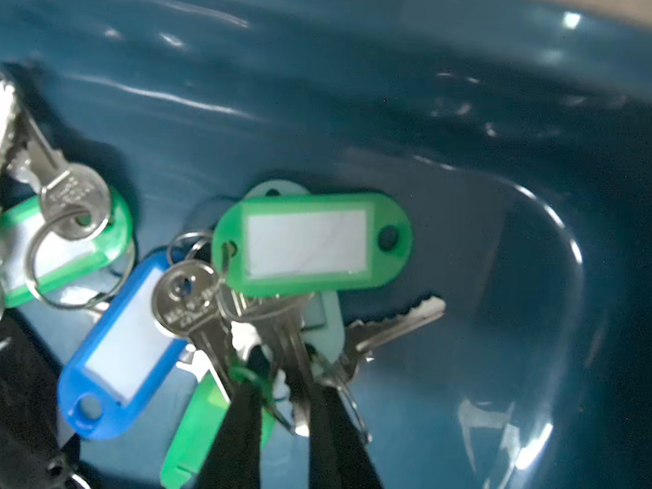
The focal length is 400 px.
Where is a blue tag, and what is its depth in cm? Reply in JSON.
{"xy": [115, 372], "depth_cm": 10.4}
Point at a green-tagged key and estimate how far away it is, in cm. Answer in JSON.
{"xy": [199, 427], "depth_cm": 10.6}
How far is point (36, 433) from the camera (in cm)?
10.9
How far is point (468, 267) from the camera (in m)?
0.106
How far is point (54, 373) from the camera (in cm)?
11.3
